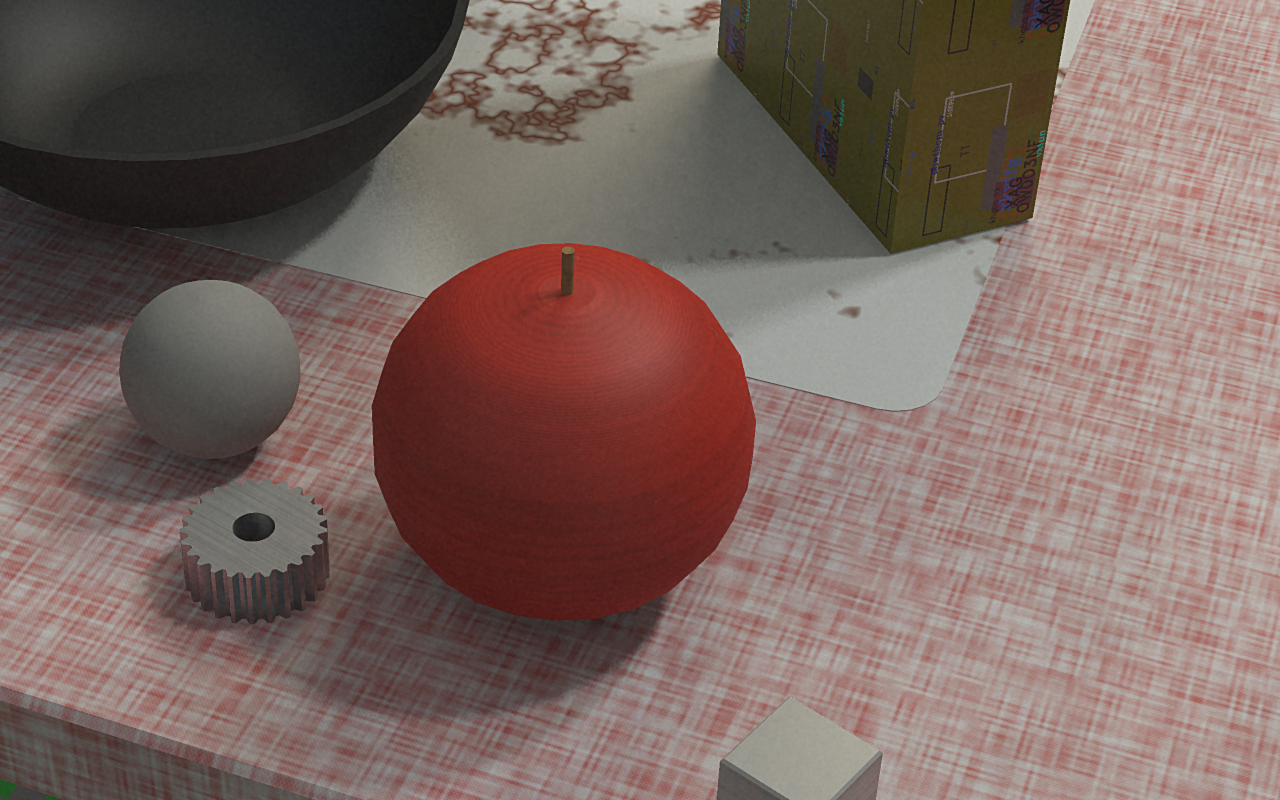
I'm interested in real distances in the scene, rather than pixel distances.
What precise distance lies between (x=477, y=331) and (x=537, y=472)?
3.2 centimetres

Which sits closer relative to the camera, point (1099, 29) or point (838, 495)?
point (838, 495)

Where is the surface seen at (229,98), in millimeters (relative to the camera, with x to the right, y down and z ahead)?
(-110, -81, 664)

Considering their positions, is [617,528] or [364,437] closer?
[617,528]

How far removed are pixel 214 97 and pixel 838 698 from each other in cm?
26.0

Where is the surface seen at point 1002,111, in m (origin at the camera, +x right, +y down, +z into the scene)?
(0.090, -0.071, 0.614)

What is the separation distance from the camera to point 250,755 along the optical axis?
493 mm

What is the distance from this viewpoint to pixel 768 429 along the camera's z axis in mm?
576

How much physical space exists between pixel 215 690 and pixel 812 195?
0.22 m

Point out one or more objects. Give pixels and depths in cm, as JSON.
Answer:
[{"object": "ball", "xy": [209, 369], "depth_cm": 53.4}]

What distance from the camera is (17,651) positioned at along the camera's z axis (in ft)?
1.68

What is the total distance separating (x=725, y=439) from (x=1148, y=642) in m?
0.11

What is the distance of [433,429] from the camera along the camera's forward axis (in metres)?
0.48

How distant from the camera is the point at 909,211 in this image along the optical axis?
24.48 inches

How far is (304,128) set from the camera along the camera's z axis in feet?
2.15

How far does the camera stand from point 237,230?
626mm

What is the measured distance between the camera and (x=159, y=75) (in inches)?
26.44

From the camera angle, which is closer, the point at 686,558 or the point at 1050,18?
the point at 686,558
